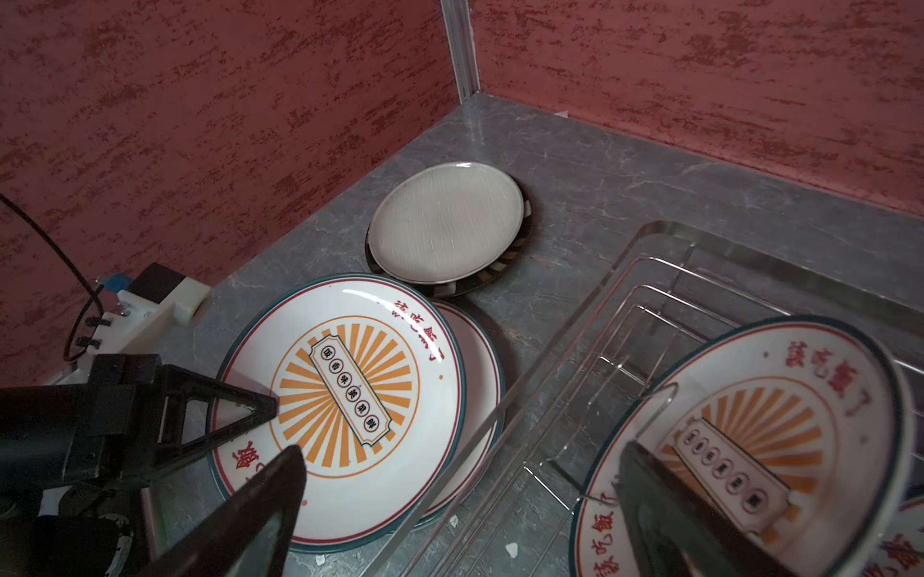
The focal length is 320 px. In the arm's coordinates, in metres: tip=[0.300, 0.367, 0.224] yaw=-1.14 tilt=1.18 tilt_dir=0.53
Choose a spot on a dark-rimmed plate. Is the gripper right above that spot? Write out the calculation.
Dark-rimmed plate: pixel (481, 281)
Going straight down, the gripper lands at: (516, 529)
Offset right in the picture: about -0.010 m
Offset up in the picture: about 0.209 m
Picture right, in the arm's axes = (cos(yaw), sin(yaw)) = (cos(-1.14), sin(-1.14)) = (0.418, -0.909)
Picture up, in the arm's axes = (-sin(yaw), cos(yaw)) = (0.909, 0.418)
Move = offset right * picture right + offset up * picture up = -0.010 * (0.418, -0.909) + 0.209 * (0.909, 0.418) = (0.186, 0.096) m
New position = tip + move = (0.300, 0.367) + (0.186, 0.096) = (0.486, 0.463) m
Distance to move = sqrt(0.186^2 + 0.096^2) = 0.209 m
Lined up (within 0.02 m)? 0.209 >= 0.02, so no
